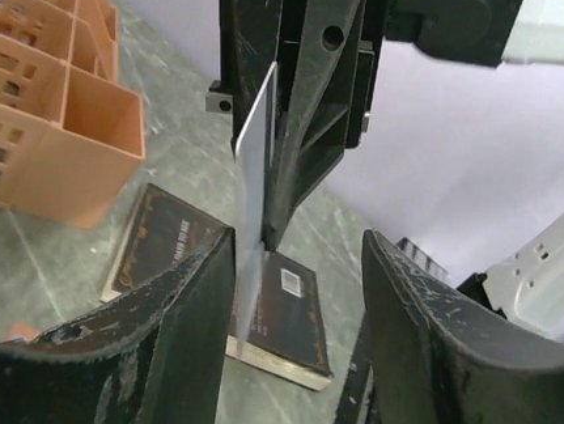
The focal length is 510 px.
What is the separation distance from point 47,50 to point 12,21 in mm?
36

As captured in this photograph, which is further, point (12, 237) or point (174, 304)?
point (12, 237)

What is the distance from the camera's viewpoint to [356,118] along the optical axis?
0.231m

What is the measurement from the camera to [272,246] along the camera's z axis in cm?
18.4

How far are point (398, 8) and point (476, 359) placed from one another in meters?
0.237

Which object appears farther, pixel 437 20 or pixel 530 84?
pixel 530 84

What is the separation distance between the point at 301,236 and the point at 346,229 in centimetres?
10.4

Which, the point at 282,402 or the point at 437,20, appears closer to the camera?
the point at 437,20

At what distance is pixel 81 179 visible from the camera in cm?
38.7

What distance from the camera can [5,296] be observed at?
35.0cm

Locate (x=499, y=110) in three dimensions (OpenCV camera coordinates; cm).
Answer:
(29.8, -13.9, 68.0)

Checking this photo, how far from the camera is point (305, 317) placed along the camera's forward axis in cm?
50.5

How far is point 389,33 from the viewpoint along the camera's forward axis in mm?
270

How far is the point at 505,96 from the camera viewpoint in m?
0.670

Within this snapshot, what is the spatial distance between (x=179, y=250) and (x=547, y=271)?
31.5cm

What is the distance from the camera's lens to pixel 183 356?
92 millimetres

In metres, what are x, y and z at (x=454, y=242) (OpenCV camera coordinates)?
(0.269, 0.047, 0.789)

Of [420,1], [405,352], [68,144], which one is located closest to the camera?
[405,352]

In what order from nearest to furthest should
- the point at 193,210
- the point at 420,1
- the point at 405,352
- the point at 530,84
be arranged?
the point at 405,352 → the point at 420,1 → the point at 193,210 → the point at 530,84

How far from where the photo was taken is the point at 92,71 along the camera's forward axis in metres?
0.475

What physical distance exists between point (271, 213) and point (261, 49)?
6.1 cm

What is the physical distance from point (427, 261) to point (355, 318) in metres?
0.258

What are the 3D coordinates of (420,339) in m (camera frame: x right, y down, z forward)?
(0.023, 0.021, 0.085)
